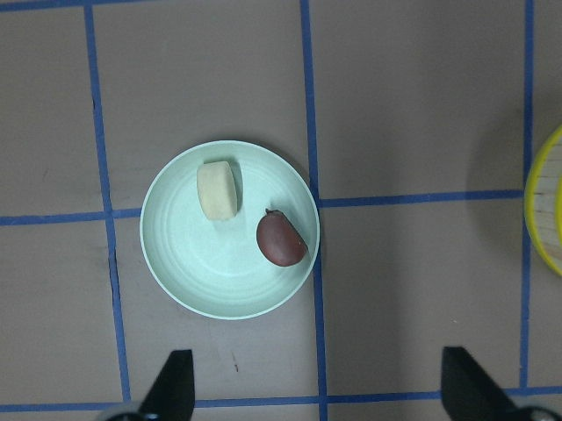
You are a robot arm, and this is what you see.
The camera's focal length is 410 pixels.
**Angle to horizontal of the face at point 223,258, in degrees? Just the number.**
1

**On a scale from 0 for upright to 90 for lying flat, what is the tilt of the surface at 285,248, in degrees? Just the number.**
86

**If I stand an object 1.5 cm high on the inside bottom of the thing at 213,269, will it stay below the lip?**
yes

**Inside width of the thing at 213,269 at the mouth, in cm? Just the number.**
19.1

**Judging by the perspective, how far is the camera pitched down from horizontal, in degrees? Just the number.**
83

